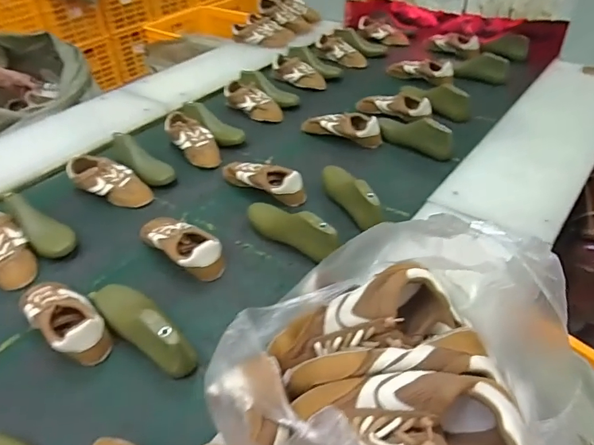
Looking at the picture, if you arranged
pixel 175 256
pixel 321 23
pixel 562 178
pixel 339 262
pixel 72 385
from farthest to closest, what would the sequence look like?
pixel 321 23 → pixel 562 178 → pixel 175 256 → pixel 72 385 → pixel 339 262

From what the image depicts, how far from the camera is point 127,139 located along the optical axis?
1.176 metres

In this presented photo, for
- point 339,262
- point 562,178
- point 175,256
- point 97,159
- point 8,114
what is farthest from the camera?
point 8,114

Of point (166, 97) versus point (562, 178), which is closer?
point (562, 178)

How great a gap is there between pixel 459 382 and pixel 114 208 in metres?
0.878

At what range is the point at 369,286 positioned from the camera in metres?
0.521

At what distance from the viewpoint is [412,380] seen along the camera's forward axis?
1.470 feet

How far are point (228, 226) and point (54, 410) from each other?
46.8 cm

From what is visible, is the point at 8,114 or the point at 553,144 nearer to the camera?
the point at 553,144

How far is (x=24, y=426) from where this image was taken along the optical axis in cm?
65.2

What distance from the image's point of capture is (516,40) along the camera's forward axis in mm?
1661

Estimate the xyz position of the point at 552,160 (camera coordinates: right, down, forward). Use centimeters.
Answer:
(55.6, -13.5, 99.3)

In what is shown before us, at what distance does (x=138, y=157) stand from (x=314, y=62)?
2.498 feet

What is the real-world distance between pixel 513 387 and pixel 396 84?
1.203 meters

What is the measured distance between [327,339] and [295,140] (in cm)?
86.2

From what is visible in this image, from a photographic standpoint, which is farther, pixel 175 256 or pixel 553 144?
pixel 553 144

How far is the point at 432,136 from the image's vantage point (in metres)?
1.147

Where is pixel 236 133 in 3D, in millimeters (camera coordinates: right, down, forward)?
(-163, -237, 1209)

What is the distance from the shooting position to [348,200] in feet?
3.140

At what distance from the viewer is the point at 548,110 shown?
3.741ft

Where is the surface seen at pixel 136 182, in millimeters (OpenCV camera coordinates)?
(-385, -97, 1080)

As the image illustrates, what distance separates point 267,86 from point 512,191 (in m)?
0.795

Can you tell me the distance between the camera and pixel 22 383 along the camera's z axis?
0.707m
